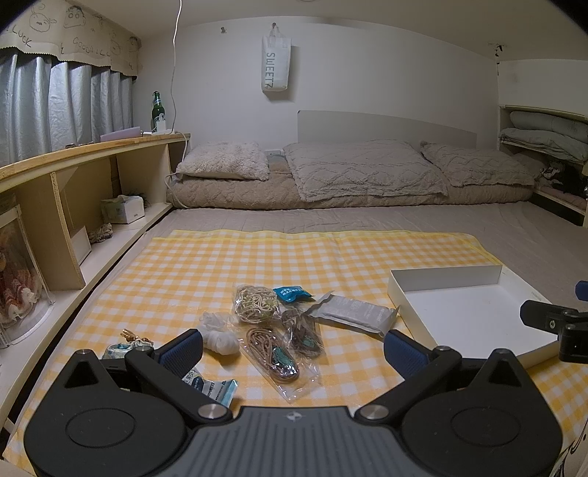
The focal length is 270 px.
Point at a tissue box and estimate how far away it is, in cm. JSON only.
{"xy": [123, 209], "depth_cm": 78.0}
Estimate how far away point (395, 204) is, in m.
1.09
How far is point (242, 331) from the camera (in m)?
0.42
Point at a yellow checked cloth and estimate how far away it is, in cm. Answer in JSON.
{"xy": [186, 274], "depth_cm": 57.5}
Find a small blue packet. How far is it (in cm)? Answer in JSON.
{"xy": [286, 294], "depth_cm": 50.8}
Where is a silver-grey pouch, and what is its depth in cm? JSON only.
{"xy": [372, 318], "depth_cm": 42.3}
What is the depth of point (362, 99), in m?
1.22
